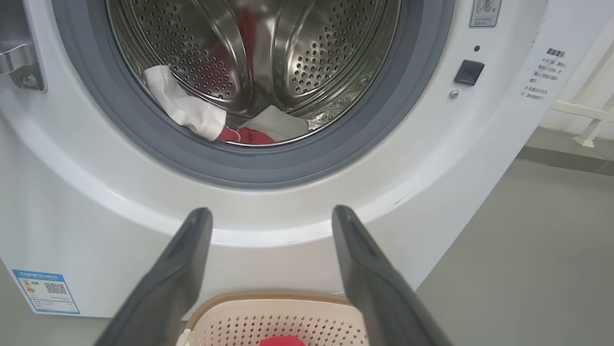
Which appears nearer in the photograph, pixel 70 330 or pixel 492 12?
pixel 492 12

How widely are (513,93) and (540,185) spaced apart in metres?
1.092

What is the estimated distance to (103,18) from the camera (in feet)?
0.840

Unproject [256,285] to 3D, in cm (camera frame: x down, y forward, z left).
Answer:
(16.5, 45.1, 7.4)

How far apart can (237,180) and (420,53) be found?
8.94 inches

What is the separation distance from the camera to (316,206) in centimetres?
39.7

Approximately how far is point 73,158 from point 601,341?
3.359 feet

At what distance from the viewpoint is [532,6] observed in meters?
0.275

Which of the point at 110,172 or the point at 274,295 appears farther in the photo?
the point at 274,295

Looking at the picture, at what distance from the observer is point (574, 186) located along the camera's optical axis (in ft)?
4.081

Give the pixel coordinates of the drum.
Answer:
[181, 38]

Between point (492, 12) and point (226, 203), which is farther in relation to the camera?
point (226, 203)

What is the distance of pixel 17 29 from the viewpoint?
0.718ft

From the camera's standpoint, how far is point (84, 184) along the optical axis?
30.9 centimetres

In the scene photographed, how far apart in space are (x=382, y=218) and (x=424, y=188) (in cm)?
6.0

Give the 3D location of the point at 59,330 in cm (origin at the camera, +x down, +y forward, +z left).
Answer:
(24.9, 43.6, 38.5)

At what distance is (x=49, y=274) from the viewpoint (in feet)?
1.242

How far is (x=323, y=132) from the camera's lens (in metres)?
0.390
